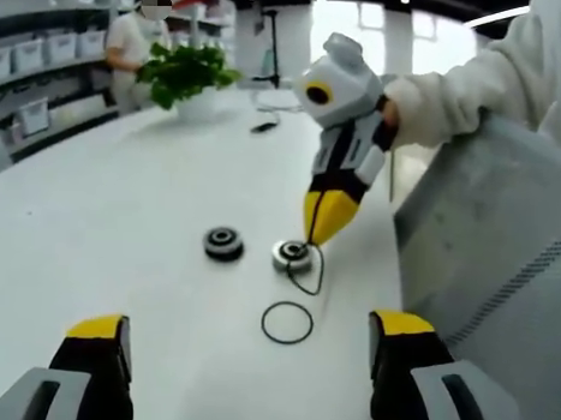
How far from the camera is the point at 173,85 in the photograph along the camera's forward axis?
0.71 meters

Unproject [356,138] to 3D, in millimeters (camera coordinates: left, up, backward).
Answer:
(-71, 65, -225)

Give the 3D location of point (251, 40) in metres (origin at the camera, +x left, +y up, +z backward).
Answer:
(0.501, 3.583, -4.566)

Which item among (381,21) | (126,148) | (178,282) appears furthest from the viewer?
(381,21)

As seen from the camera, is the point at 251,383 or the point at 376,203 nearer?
the point at 251,383

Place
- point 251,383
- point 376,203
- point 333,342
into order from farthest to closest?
point 376,203 → point 333,342 → point 251,383

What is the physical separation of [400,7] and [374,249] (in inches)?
230.22

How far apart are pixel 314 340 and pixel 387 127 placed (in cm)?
19.7

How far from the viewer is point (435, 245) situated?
26.8 centimetres

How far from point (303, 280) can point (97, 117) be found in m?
2.91

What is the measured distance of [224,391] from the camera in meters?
0.15

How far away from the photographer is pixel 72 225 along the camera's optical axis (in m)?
0.30

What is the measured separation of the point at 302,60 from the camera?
4.73m

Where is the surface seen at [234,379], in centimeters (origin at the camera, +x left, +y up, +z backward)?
(2.9, -12.4, -15.6)

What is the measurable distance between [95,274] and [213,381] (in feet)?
0.59

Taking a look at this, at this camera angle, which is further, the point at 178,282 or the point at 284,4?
the point at 284,4

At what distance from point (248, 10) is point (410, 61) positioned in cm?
353.9

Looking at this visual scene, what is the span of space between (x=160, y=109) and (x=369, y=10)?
5107 millimetres

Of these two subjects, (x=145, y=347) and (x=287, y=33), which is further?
(x=287, y=33)

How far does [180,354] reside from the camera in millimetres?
168

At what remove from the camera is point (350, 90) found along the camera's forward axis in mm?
209

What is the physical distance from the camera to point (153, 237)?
0.957 feet

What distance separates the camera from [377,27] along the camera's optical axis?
400.7cm
